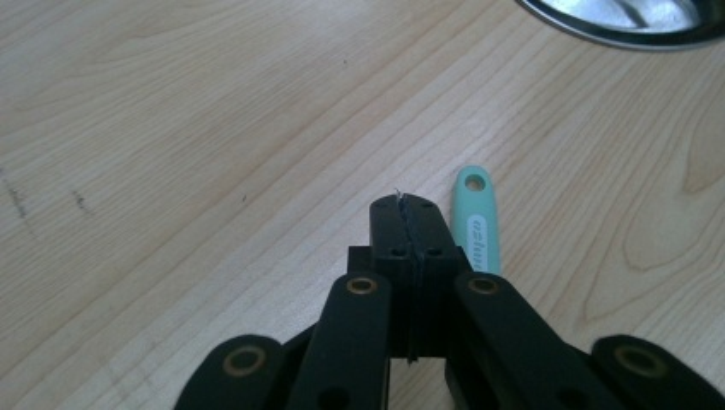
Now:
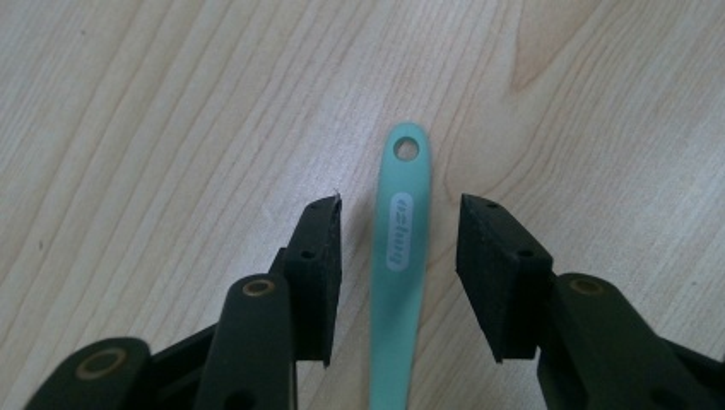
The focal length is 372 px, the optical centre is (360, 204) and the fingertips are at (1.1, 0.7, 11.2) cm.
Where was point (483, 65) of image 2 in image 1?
[660, 168]
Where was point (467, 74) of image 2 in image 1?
[647, 170]
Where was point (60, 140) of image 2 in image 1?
[296, 125]
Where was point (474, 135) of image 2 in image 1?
[651, 217]
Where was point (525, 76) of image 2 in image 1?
[695, 185]
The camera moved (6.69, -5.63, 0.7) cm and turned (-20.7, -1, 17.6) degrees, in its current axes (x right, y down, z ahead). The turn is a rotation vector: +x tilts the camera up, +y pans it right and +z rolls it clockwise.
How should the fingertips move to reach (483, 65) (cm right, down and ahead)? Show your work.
Match in image 1: (660, 168)
Lens distortion: small
With the camera's turn undone = (660, 168) rotated by (20.7, 1, -17.6) degrees = (669, -92)
Shift in x = 669 − 483 = 186 px
Pixels from centre = 669 − 360 = 309 px
Depth = (focal length × move right − pixels from centre × move ahead) / shift = (372 × 6.69 − 309 × 0.7) / 186 = (2488.68 − 216.3) / 186 = 2272.38 / 186 = 12.2 cm
Right of the camera = (x − centre x) × depth / focal length = (483 − 360) × 12.2 / 372 = 4.0 cm
Down from the camera = (y − centre y) × depth / focal length = (65 − 204) × 12.2 / 372 = -4.6 cm
From the fingertips = (right, down, depth) − fingertips = (4.0, -4.6, 12.2) − (1.1, 0.7, 11.2) = (2.9, -5.3, 1.0) cm
Would the fingertips close on that exact spot? no
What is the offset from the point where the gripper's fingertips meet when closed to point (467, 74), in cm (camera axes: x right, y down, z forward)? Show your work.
Match in image 1: (647, 170)
Lens distortion: small
With the camera's turn undone = (647, 170) rotated by (20.7, 1, -17.6) degrees = (654, -84)
Shift in x = 654 − 467 = 187 px
Pixels from centre = 654 − 360 = 294 px
Depth = (focal length × move right − pixels from centre × move ahead) / shift = (372 × 6.69 − 294 × 0.7) / 187 = (2488.68 − 205.8) / 187 = 2282.88 / 187 = 12.2 cm
Right of the camera = (x − centre x) × depth / focal length = (467 − 360) × 12.2 / 372 = 3.5 cm
Down from the camera = (y − centre y) × depth / focal length = (74 − 204) × 12.2 / 372 = -4.3 cm
From the fingertips = (right, down, depth) − fingertips = (3.5, -4.3, 12.2) − (1.1, 0.7, 11.2) = (2.4, -5.0, 1.0) cm
Would the fingertips close on that exact spot? no
